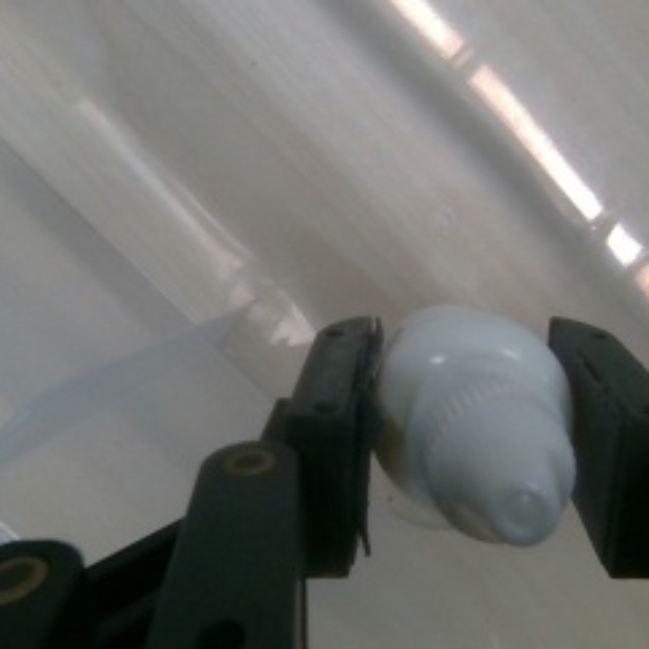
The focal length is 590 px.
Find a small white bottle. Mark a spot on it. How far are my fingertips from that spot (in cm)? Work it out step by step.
Where the fingertips would meet: at (451, 358), depth ≈ 11.2 cm
Small white bottle: at (477, 417), depth ≈ 7.5 cm
Ahead = object depth − fingertip depth = 7.5 − 11.2 = -3.7 cm
Right of the fingertips ≈ 0.0 cm
Down from the fingertips ≈ 0.5 cm
Distance = √(ahead² + right² + down²) = √((-3.7)² + 0.0² + 0.5²) = 3.7 cm
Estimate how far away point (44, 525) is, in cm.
17.7
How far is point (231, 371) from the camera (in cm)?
16.7
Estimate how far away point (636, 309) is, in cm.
16.2
